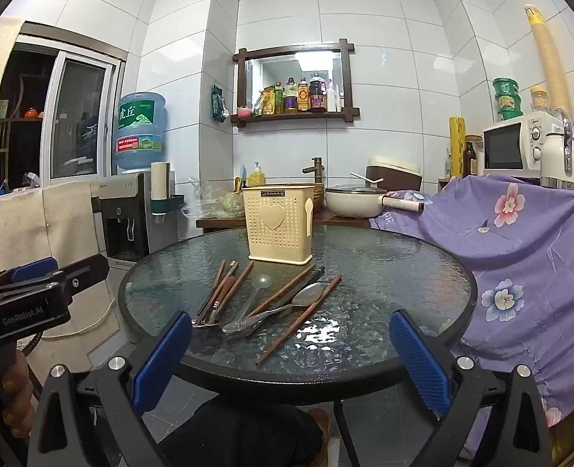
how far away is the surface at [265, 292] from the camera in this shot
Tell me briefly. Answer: The surface at [265, 292] appears at a camera distance of 37.6 centimetres.
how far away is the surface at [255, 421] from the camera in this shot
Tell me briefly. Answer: The surface at [255, 421] appears at a camera distance of 21.3 centimetres.
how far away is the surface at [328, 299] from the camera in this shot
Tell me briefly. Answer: The surface at [328, 299] appears at a camera distance of 34.6 centimetres.
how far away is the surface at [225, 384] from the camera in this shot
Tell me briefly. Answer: The surface at [225, 384] appears at a camera distance of 19.0 centimetres.
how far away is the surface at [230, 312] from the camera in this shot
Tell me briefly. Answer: The surface at [230, 312] appears at a camera distance of 31.1 centimetres.
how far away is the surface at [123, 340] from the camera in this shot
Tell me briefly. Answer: The surface at [123, 340] appears at a camera distance of 110.6 centimetres.
